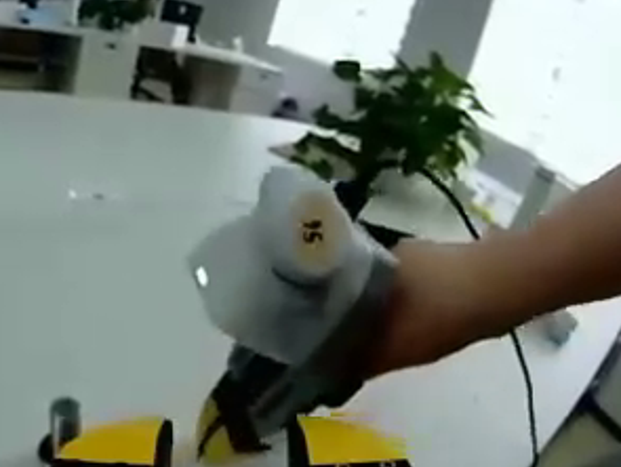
(1) Is the distance from the camera to pixel <531, 57> greater than the distance to pixel <293, 188>?
Solution: yes
(2) Let me check the distance from pixel <531, 57> to pixel <325, 17>.
Solution: approx. 191cm
(3) Could you tell me how far apart pixel <392, 215> and pixel <293, 188> really are?
Solution: approx. 83cm
